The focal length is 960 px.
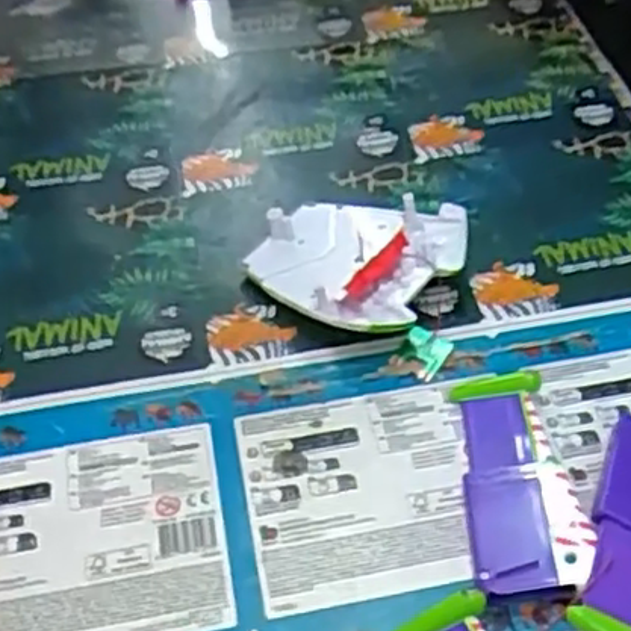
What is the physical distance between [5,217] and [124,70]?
0.500 ft

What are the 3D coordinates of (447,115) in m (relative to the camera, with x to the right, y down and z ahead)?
(0.085, -0.127, 0.621)

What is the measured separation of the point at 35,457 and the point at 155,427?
0.057 meters

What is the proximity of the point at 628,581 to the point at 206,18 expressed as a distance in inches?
20.25

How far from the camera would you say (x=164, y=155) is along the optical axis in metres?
0.616

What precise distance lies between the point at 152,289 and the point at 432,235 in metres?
0.157

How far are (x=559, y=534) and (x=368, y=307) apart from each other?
0.514ft

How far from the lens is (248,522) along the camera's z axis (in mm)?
434

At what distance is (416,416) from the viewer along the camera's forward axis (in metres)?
0.468

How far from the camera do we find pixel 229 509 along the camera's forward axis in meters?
0.441

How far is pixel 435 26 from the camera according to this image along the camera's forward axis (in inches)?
27.72

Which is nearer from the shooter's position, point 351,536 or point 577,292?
point 351,536

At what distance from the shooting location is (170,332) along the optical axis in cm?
51.2

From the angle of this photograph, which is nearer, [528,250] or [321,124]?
[528,250]

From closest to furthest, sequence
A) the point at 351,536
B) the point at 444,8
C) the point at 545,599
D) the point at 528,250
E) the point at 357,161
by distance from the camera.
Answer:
the point at 545,599, the point at 351,536, the point at 528,250, the point at 357,161, the point at 444,8

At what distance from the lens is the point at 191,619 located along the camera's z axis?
40.3 cm

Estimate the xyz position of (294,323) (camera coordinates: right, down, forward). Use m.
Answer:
(-0.011, 0.005, 0.508)

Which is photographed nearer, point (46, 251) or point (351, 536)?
point (351, 536)

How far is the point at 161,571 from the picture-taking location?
41.8 cm

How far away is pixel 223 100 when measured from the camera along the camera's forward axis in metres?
0.656

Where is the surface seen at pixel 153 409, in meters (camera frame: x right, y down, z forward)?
(-0.080, 0.047, 0.479)

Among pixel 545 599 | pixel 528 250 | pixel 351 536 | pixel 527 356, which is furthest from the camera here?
pixel 528 250

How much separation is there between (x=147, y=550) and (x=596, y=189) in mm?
340
